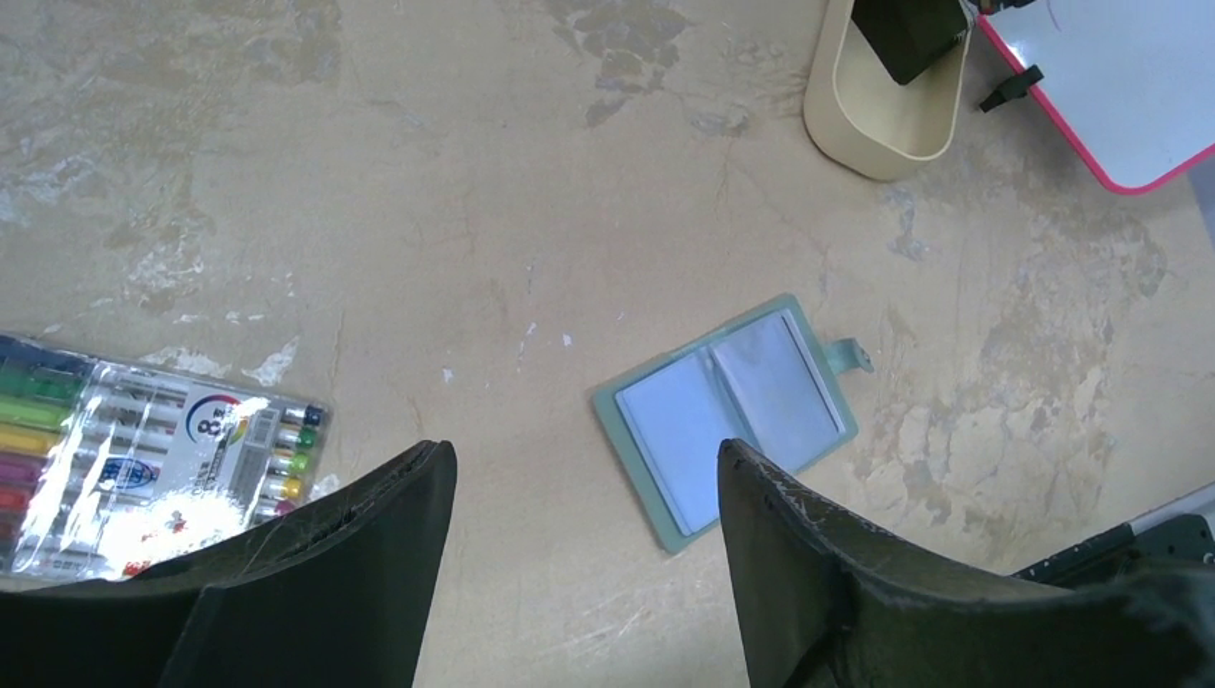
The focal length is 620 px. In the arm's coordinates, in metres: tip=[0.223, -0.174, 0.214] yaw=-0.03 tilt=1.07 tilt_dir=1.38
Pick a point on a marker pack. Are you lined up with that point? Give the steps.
Marker pack: at (158, 457)
Where the gripper would land if lowered vertically: (494, 472)
Error right in the image: about -0.156 m
Error up in the image: about 0.003 m
Image right, in the arm's axes = (cos(yaw), sin(yaw)) = (cos(-0.03), sin(-0.03)) = (1.000, -0.030)
Image up, in the arm's axes = (-sin(yaw), cos(yaw)) = (0.030, 1.000)
Move = error right * image right + error up * image up = -0.156 * (1.000, -0.030) + 0.003 * (0.030, 1.000) = (-0.156, 0.008) m
Target = tip + move = (0.223, -0.174) + (-0.156, 0.008) = (0.067, -0.166) m
Length of the move = sqrt((-0.156)^2 + 0.008^2) = 0.156 m
Lined up (within 0.02 m)? 0.156 >= 0.02, so no
